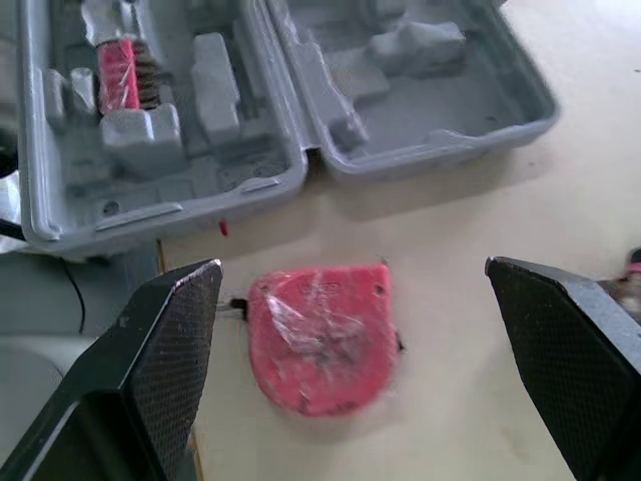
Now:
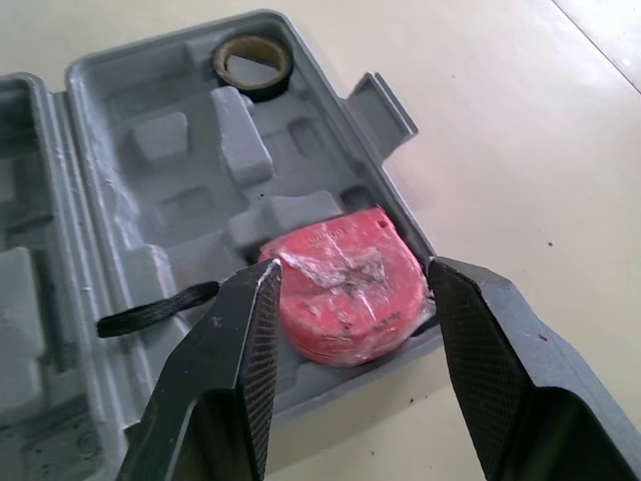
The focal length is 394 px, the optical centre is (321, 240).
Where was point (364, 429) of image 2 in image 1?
[473, 184]
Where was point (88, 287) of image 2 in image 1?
[272, 59]
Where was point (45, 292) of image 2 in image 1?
[234, 65]
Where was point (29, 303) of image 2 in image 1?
[227, 67]
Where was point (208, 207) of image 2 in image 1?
[351, 33]
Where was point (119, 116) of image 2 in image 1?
out of view
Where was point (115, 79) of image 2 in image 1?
out of view
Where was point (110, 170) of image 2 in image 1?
out of view
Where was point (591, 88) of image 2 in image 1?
out of view
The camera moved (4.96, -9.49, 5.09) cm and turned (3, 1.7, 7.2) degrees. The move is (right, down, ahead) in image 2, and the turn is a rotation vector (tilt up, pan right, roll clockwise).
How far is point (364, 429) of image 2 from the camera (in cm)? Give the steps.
In image 1: (473, 184)
Lens distortion: small
With the camera's turn undone = (473, 184) rotated by (-3, -1.7, -7.2) degrees = (452, 188)
Shift in y = 188 - 429 = -241 px
Pixels from centre = 188 - 240 = -52 px
Depth = (focal length * move down - pixels from centre * move ahead) / shift = (394 * (-9.49) - (-52) * 5.09) / (-241) = (-3739.06 - (-264.68)) / (-241) = -3474.38 / (-241) = 14.4 cm
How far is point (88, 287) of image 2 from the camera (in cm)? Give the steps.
In image 1: (272, 59)
Lens distortion: small
With the camera's turn undone = (272, 59) rotated by (-3, -1.7, -7.2) degrees = (241, 91)
Shift in y = 91 - 287 = -196 px
Pixels from centre = 91 - 240 = -149 px
Depth = (focal length * move down - pixels from centre * move ahead) / shift = (394 * (-9.49) - (-149) * 5.09) / (-196) = (-3739.06 - (-758.41)) / (-196) = -2980.65 / (-196) = 15.2 cm
